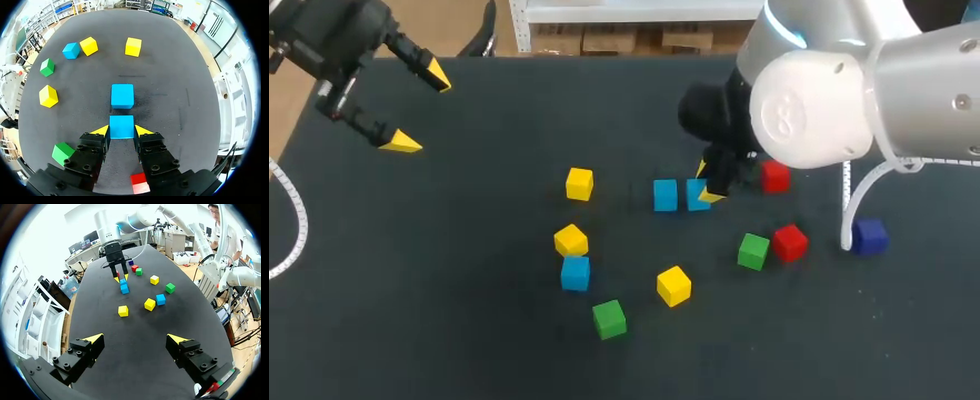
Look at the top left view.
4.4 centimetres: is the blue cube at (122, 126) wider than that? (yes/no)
No.

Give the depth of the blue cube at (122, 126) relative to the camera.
Approximately 4.0 inches.

